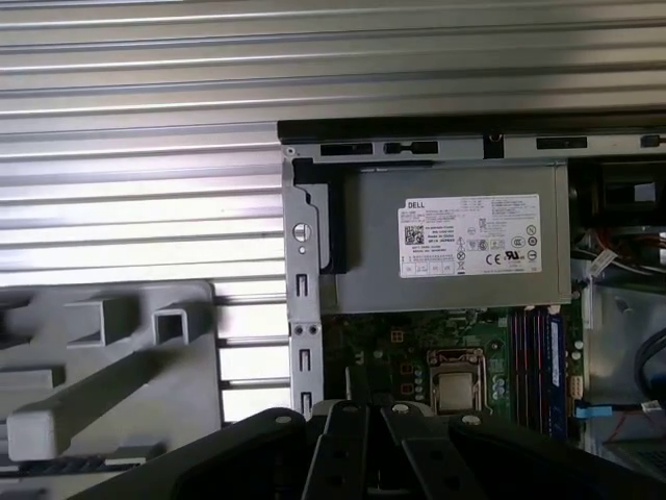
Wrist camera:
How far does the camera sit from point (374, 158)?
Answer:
0.212 m.
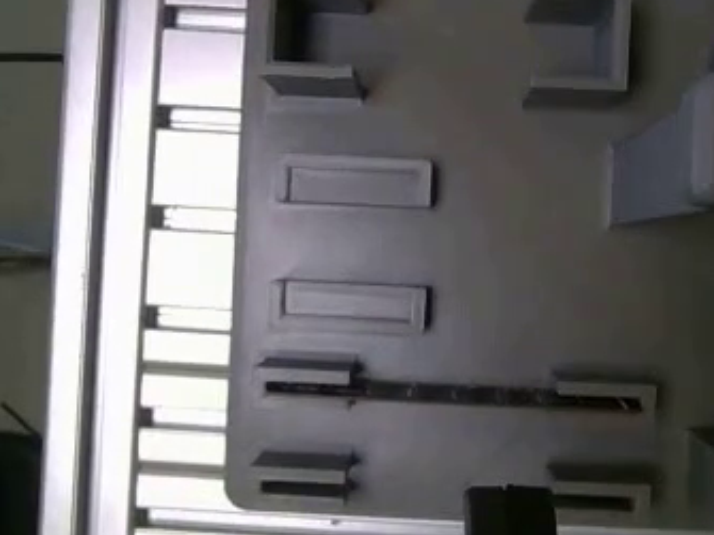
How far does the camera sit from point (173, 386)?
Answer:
0.340 m.
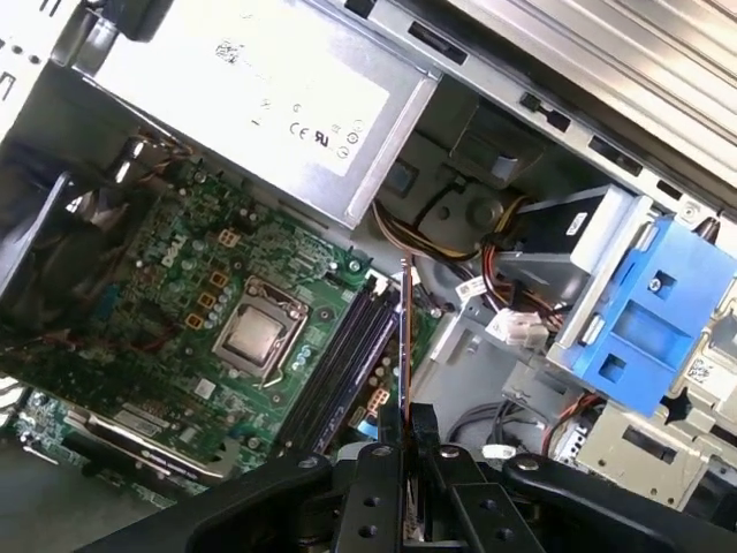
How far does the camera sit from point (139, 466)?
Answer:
0.337 m.
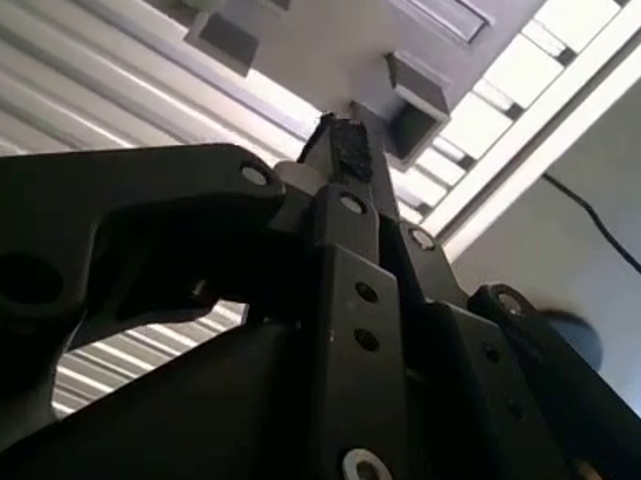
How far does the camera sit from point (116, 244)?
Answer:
0.089 m.
